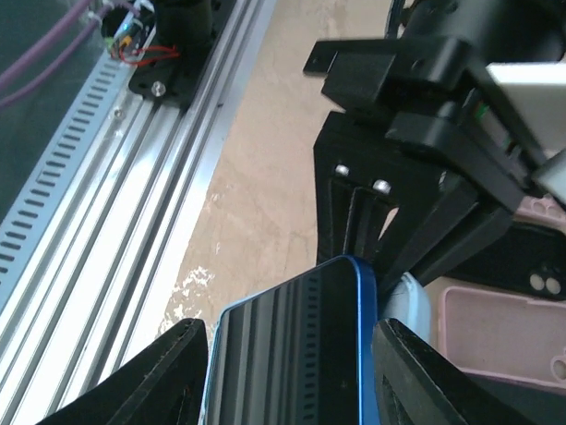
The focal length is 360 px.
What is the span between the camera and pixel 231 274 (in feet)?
1.105

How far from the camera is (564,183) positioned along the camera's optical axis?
0.285 feet

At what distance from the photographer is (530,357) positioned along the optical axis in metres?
0.327

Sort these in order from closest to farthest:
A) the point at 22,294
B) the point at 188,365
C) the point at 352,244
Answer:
the point at 188,365
the point at 352,244
the point at 22,294

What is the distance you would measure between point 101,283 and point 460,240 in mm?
303

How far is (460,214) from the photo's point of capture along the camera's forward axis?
11.9 centimetres

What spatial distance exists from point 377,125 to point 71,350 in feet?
1.019

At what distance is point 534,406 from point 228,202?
330 millimetres

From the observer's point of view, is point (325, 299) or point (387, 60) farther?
point (325, 299)

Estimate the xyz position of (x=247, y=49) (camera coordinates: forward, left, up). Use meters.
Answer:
(0.441, 0.043, 0.199)

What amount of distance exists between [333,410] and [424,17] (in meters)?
0.138

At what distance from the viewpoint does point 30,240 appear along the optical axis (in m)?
0.332

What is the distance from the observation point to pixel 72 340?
305 mm

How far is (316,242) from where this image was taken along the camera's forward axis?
0.356m

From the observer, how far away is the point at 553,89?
0.093 m

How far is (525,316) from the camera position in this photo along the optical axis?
34.2 cm

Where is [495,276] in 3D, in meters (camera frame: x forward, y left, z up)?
(0.353, -0.210, -0.064)

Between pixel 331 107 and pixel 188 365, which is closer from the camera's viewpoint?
pixel 188 365

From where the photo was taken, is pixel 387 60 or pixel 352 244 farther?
pixel 352 244

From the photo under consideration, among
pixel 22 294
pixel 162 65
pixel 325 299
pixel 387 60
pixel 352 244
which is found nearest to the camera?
pixel 387 60

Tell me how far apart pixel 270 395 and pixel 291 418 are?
0.61 inches

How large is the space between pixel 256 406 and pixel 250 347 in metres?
0.025

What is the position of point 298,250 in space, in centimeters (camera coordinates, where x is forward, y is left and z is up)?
(35.1, -1.5, -3.7)
